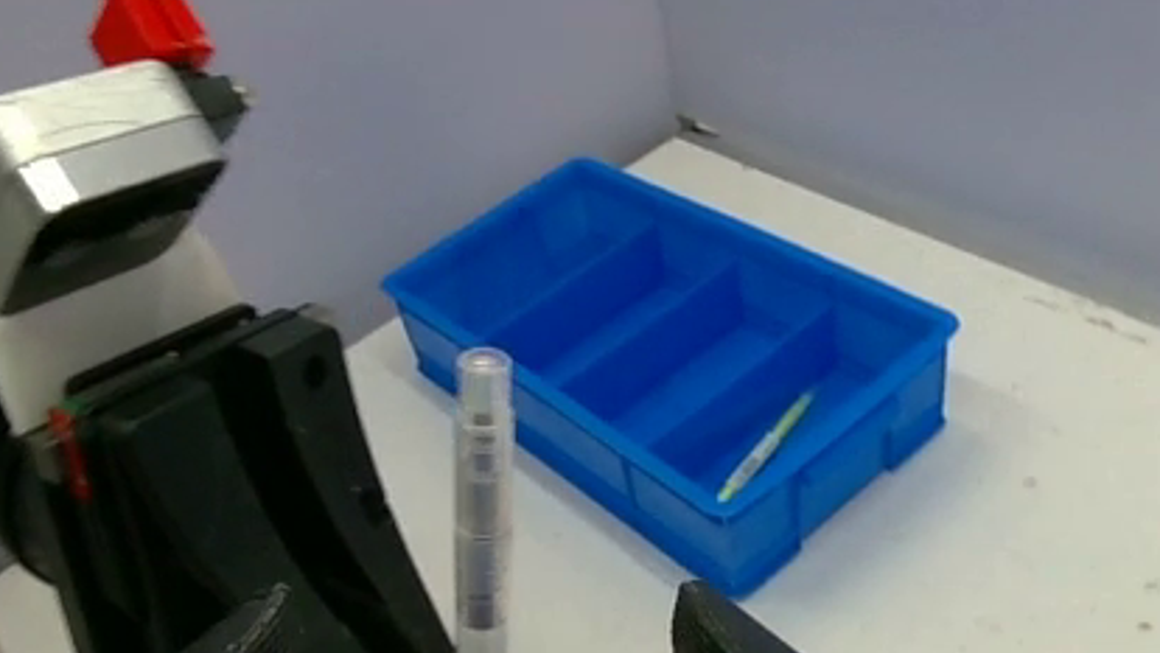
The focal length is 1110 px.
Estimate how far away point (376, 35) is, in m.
0.826
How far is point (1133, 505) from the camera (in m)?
0.607
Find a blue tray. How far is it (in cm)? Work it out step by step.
Position in the image: (662, 326)
Opposite edges: (569, 481), (754, 227)
Span in the image = sqrt((754 - 569)^2 + (481 - 227)^2) = 314 px
Real span: about 20.8 cm
Distance from the camera = focal length * real span / span in the image = 1110 * 20.8 / 314 = 73.5 cm
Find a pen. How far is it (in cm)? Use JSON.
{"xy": [483, 416], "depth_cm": 17.8}
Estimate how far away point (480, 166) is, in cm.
94.3
